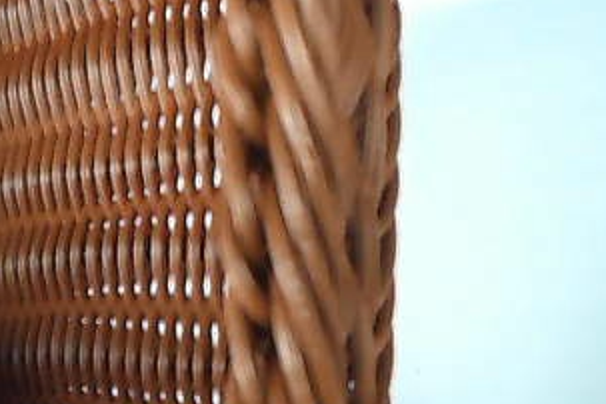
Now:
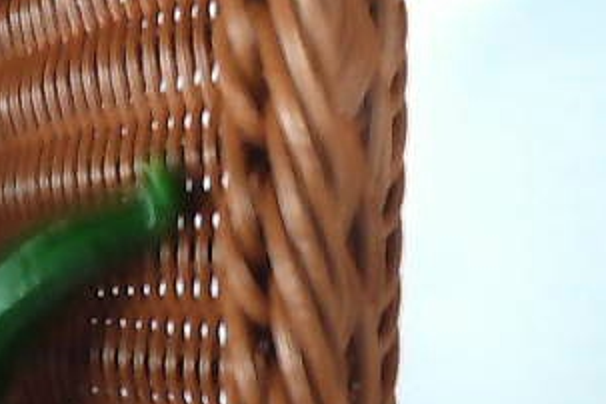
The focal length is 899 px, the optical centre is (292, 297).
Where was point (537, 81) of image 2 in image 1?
[548, 55]
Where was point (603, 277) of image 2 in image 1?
out of view
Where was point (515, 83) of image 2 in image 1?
[524, 57]
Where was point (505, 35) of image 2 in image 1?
[514, 6]
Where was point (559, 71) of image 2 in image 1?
[572, 46]
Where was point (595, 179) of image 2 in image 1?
out of view
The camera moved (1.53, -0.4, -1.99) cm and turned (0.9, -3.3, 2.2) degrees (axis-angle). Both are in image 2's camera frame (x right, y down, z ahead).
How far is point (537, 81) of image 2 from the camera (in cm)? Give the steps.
Same point in image 1: (548, 55)
Lens distortion: small
Corrected for the turn = (548, 55) rotated by (-0.9, 3.3, -2.2) degrees = (594, 55)
Disparity in x = 594 - 537 = 57 px
Pixels from centre = 594 - 292 = 302 px
Depth = (focal length × move right - pixels from centre × move ahead) / disparity = (899 × 1.53 - 302 × (-1.99)) / 57 = (1375.47 - (-600.98)) / 57 = 1976.45 / 57 = 34.7 cm
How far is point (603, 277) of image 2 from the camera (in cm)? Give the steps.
Same point in image 1: out of view, so can't triangulate
Depth by eye ≈ 30.3 cm
